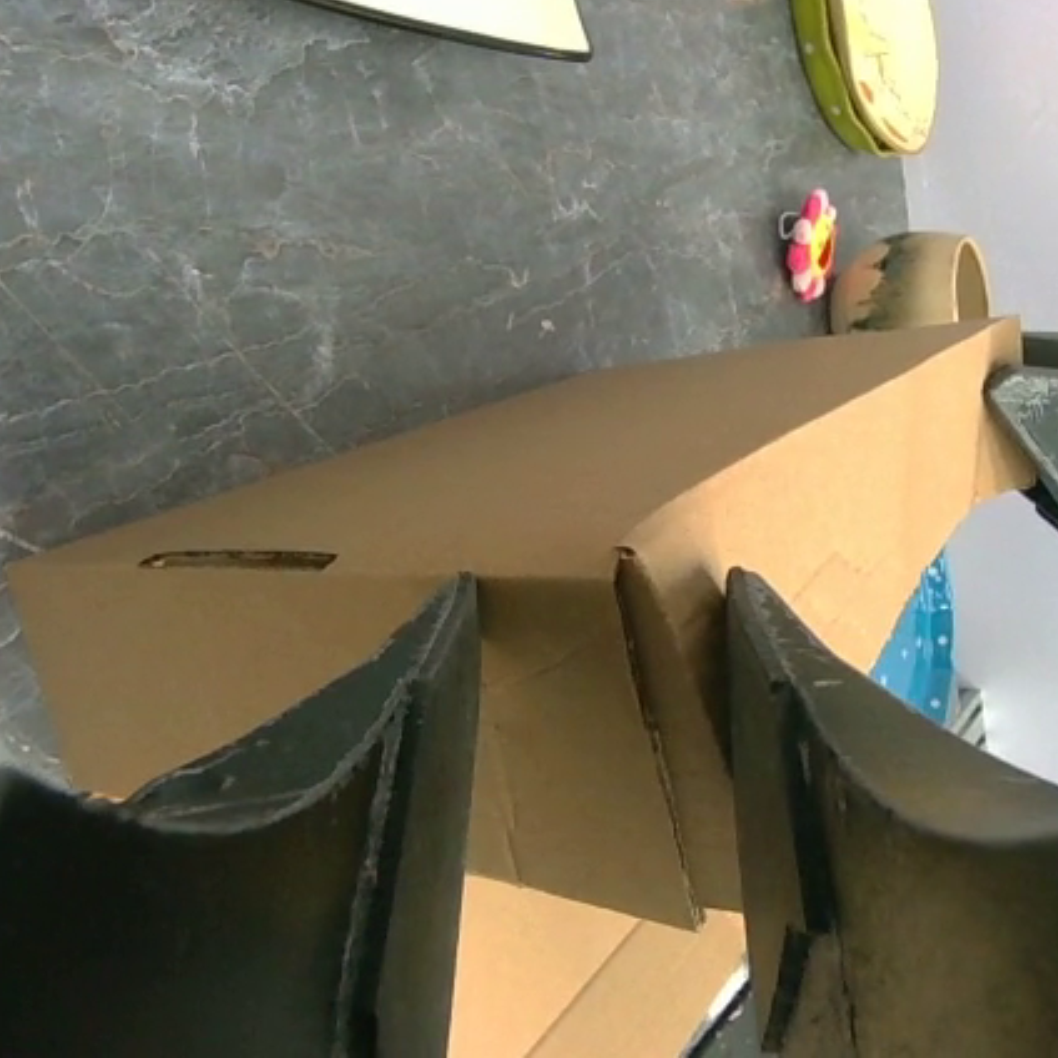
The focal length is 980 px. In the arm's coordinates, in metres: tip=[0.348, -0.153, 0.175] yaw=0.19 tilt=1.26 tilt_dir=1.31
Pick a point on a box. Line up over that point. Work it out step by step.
Box: at (597, 497)
Where the gripper would land: (604, 585)
Gap right in the picture ≈ 0.012 m
Gap up in the picture ≈ 0.015 m
Picture right, in the arm's axes = (cos(yaw), sin(yaw)) = (cos(0.19), sin(0.19)) = (0.982, 0.189)
Picture up, in the arm's axes = (-sin(yaw), cos(yaw)) = (-0.189, 0.982)
Move = gap right × picture right + gap up × picture up = 0.012 × (0.982, 0.189) + 0.015 × (-0.189, 0.982) = (0.009, 0.017) m
New position = tip + move = (0.348, -0.153) + (0.009, 0.017) = (0.357, -0.136) m
Distance to move = √(0.009² + 0.017²) = 0.019 m
Lined up before moving (within 0.02 m)? 0.019 < 0.02, so yes
